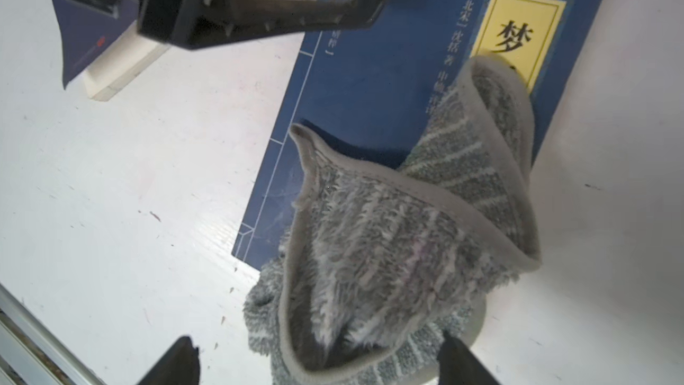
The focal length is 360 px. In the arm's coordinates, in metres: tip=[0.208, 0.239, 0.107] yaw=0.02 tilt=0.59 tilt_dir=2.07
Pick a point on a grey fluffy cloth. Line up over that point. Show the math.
Grey fluffy cloth: pixel (404, 241)
Going straight down, the gripper lands at: (343, 303)
Error right in the image ≈ 0.022 m
Error up in the image ≈ 0.022 m
Image right, in the arm's axes = (cos(yaw), sin(yaw)) = (cos(0.02), sin(0.02)) = (1.000, 0.020)
Image up, in the arm's axes = (-sin(yaw), cos(yaw)) = (-0.020, 1.000)
Move = error right · image right + error up · image up = 0.022 · (1.000, 0.020) + 0.022 · (-0.020, 1.000) = (0.022, 0.022) m
Goal = tip + move = (0.208, 0.239) + (0.022, 0.022) = (0.230, 0.261) m
Distance to move = √(0.022² + 0.022²) = 0.031 m
Lined up already (within 0.02 m)? 0.031 ≥ 0.02, so no
